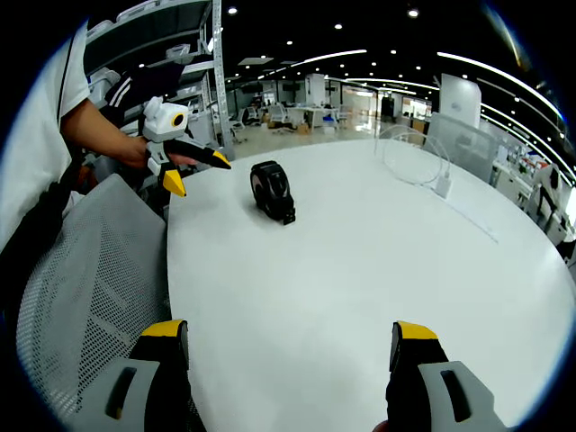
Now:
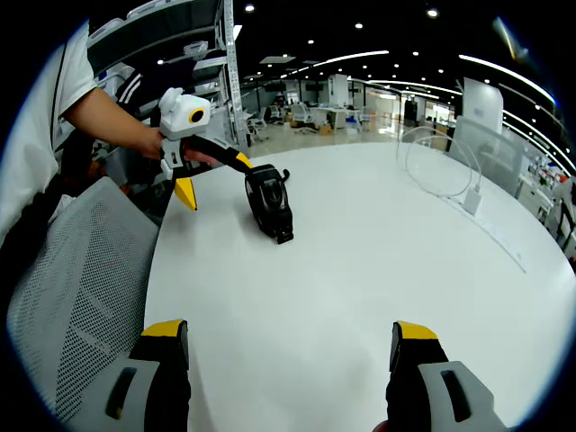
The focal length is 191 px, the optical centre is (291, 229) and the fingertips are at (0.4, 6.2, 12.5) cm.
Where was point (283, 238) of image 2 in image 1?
[287, 220]
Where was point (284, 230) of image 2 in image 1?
[288, 213]
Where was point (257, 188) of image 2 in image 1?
[265, 180]
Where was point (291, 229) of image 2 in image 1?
[293, 212]
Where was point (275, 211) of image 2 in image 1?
[280, 199]
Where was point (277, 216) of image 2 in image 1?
[282, 202]
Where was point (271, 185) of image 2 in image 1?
[278, 177]
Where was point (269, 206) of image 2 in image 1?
[275, 194]
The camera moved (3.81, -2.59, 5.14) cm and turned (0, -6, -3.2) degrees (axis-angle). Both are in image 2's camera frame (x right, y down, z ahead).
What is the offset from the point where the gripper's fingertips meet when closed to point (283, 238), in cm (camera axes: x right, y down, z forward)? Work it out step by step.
In image 1: (287, 220)
Lens distortion: small
Without the rotation = (287, 220) rotated by (0, 6, 3.2) degrees = (308, 220)
Shift in x = 308 - 283 = 25 px
Pixels from centre = 308 - 291 = 17 px
Depth = (focal length * move right - pixels from centre * move ahead) / shift = (191 * 3.81 - 17 * 5.14) / 25 = (727.71 - 87.38) / 25 = 640.33 / 25 = 25.6 cm
Right of the camera = (x - centre x) * depth / focal length = (283 - 291) * 25.6 / 191 = -1.1 cm
Down from the camera = (y - centre y) * depth / focal length = (238 - 229) * 25.6 / 191 = 1.2 cm
Offset = (right, down, depth) - fingertips = (-1.1, 1.2, 25.6) - (0.4, 6.2, 12.5) = (-1.5, -5.0, 13.1) cm
If I closed now, would that point be between the fingertips? no
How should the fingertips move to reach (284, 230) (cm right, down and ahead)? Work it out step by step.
In image 1: (288, 213)
Lens distortion: small
Without the rotation = (288, 213) rotated by (0, 6, 3.2) degrees = (309, 213)
Shift in x = 309 - 284 = 25 px
Pixels from centre = 309 - 291 = 18 px
Depth = (focal length * move right - pixels from centre * move ahead) / shift = (191 * 3.81 - 18 * 5.14) / 25 = (727.71 - 92.52) / 25 = 635.19 / 25 = 25.4 cm
Right of the camera = (x - centre x) * depth / focal length = (284 - 291) * 25.4 / 191 = -0.9 cm
Down from the camera = (y - centre y) * depth / focal length = (230 - 229) * 25.4 / 191 = 0.1 cm
Offset = (right, down, depth) - fingertips = (-0.9, 0.1, 25.4) - (0.4, 6.2, 12.5) = (-1.3, -6.1, 12.9) cm
If I closed now, would that point be between the fingertips? no
